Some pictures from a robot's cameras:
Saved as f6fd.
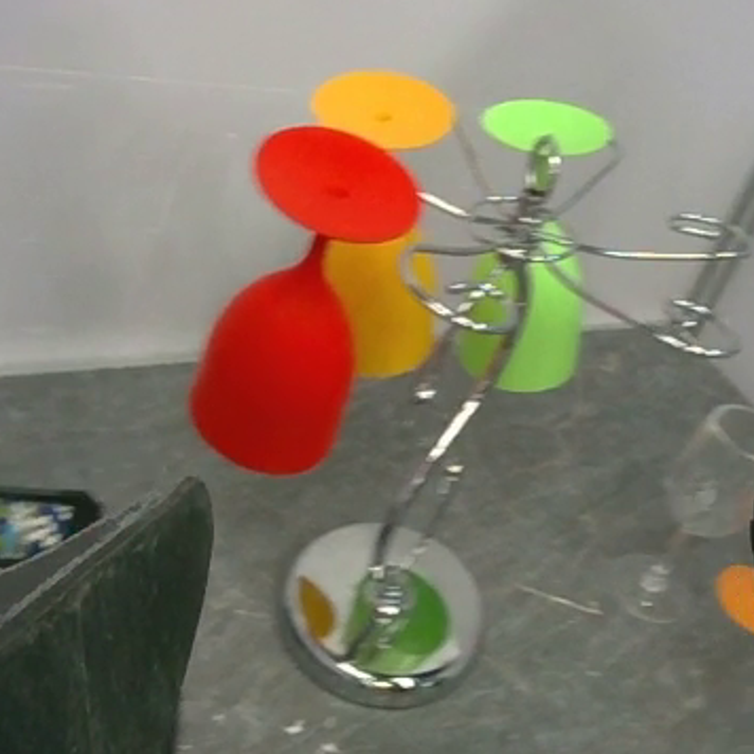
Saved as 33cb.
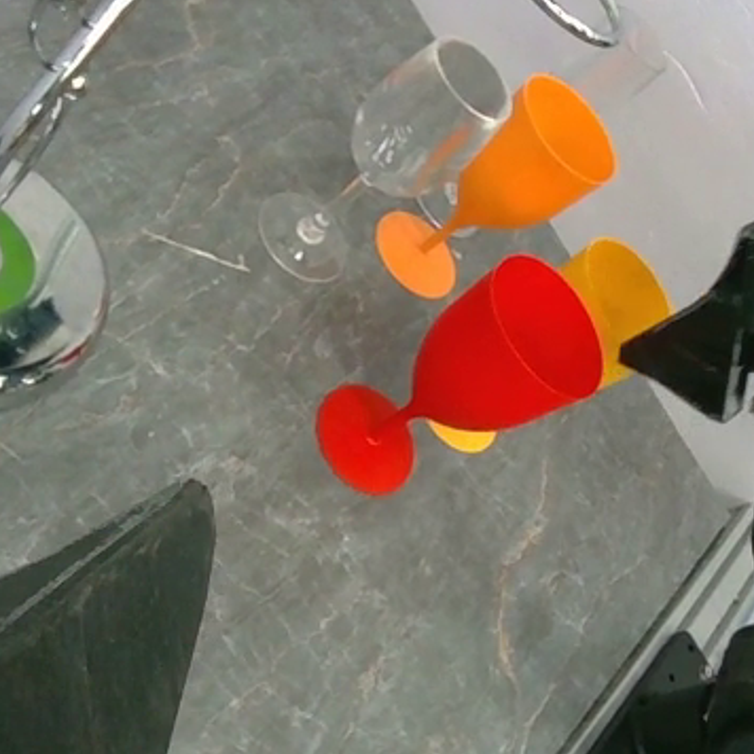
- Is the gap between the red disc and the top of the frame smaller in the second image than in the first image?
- no
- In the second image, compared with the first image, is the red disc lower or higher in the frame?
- lower
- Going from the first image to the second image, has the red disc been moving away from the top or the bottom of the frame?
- the top
